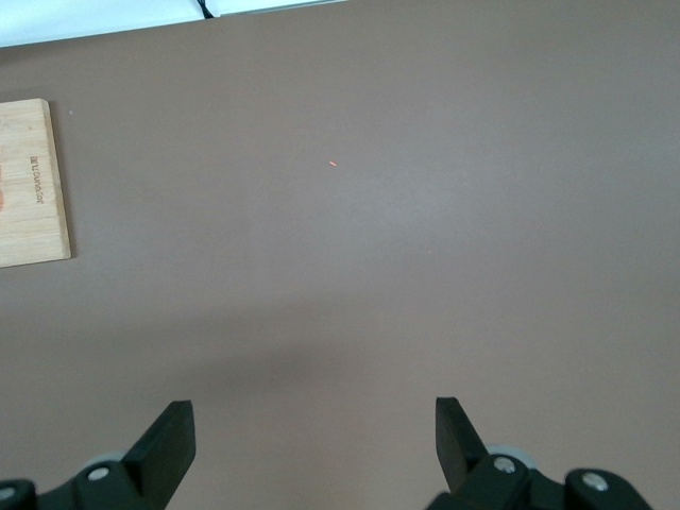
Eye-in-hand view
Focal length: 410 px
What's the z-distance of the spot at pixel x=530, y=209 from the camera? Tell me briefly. It's 61.1cm away.
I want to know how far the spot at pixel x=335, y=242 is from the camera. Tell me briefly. Maybe 61.5cm.
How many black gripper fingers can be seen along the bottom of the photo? There are two black gripper fingers.
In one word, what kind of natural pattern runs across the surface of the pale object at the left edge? Woodgrain
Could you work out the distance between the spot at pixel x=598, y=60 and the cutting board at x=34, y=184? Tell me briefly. approx 85.8cm
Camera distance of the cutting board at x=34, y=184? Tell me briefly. The camera is 60.5cm from the cutting board at x=34, y=184.
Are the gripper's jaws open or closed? Wide open
